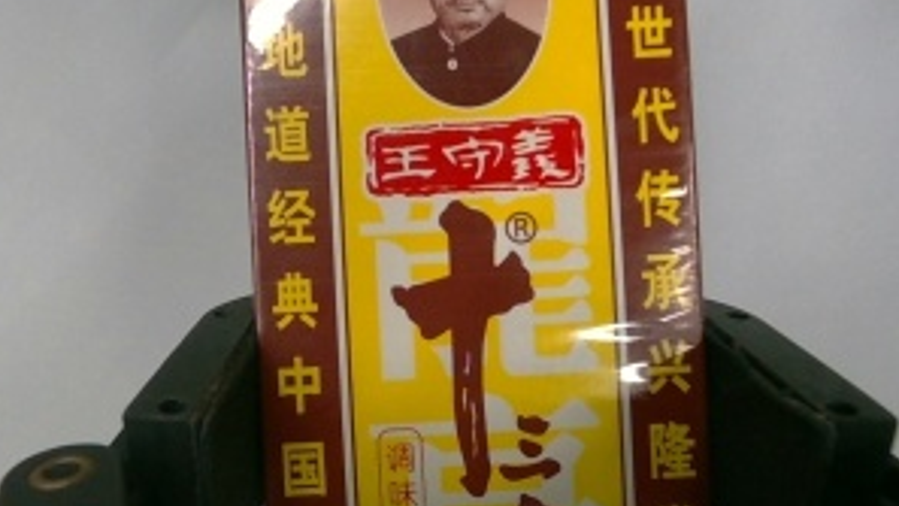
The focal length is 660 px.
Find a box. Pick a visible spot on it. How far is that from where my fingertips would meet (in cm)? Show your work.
Where the fingertips would meet: at (459, 346), depth ≈ 11.4 cm
Box: at (470, 92), depth ≈ 7.8 cm
Forward = object depth − fingertip depth = 7.8 − 11.4 = -3.6 cm
Right of the fingertips ≈ -0.2 cm
Down from the fingertips ≈ -3.2 cm
Total distance = √(forward² + right² + down²) = √((-3.6)² + (-0.2)² + (-3.2)²) = 4.8 cm
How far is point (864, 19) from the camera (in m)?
0.157
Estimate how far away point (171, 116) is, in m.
0.180
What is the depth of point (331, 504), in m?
0.078
